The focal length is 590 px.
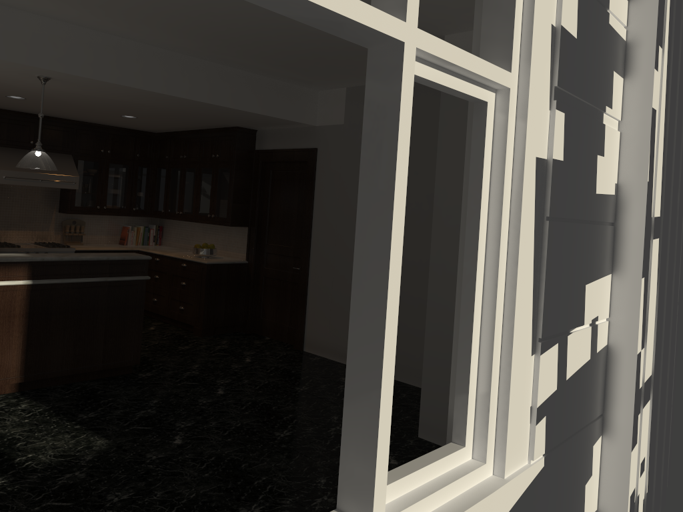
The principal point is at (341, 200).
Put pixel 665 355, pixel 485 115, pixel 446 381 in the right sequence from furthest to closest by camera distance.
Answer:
pixel 446 381
pixel 665 355
pixel 485 115

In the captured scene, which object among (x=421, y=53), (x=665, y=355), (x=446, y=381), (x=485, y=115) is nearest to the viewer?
(x=421, y=53)

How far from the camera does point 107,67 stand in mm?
5013

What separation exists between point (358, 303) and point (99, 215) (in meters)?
7.40

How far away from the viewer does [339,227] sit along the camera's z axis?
21.2ft

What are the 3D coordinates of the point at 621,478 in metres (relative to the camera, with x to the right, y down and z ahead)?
(1.53, 1.52, 3.23)

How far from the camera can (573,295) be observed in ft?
9.36

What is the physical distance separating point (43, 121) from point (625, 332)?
7.13 m

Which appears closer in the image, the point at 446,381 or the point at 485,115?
the point at 485,115

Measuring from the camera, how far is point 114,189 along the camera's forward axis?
27.2ft

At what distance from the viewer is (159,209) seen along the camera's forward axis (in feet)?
28.1

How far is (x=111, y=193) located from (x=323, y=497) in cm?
609

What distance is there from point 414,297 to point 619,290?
2616 mm

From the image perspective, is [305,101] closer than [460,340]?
No

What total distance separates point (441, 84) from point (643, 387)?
2.35 meters

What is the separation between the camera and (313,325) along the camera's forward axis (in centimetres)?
666

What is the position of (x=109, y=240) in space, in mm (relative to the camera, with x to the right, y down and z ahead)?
(-3381, 581, 8565)

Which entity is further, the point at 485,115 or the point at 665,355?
the point at 665,355

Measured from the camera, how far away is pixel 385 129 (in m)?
1.91

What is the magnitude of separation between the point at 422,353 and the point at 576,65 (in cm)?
356

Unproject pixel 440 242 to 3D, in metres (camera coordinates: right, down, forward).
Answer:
(0.73, 0.31, 4.33)

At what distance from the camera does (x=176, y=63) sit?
216 inches

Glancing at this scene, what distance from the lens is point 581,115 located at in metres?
2.84
